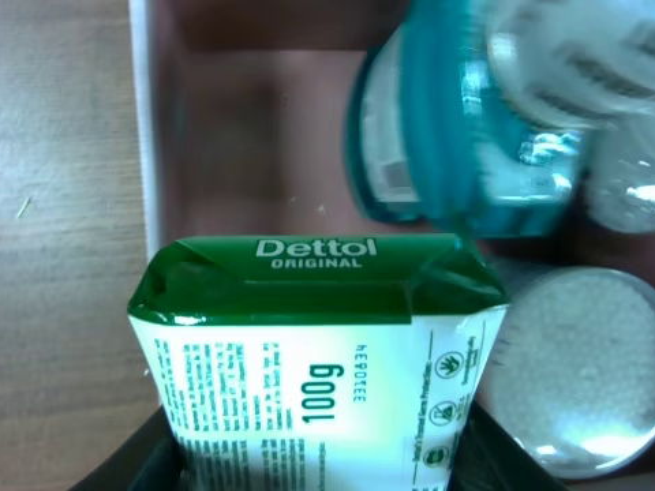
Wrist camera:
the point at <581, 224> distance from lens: 165 millimetres
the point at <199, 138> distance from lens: 214 millimetres
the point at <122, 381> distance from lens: 220 millimetres
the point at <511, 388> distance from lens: 165 millimetres
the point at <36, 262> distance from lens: 209 millimetres
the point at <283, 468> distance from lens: 73 millimetres
